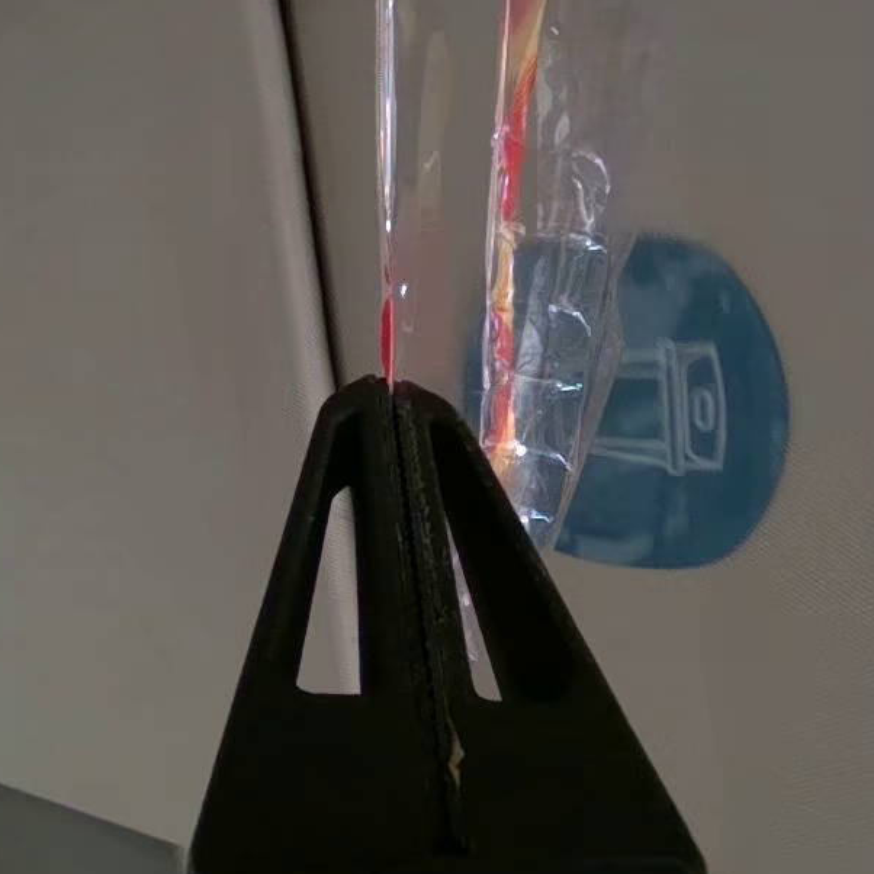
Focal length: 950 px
Query: Estimate the distance from the camera to the blue sticker at column 683, row 468. Answer in millimetres. A rough figure will do. Digits only.
Result: 261
Query: I'm curious how wide the blue sticker at column 683, row 468 is. Answer in millimetres. A rough figure will do. Digits only.
Result: 47
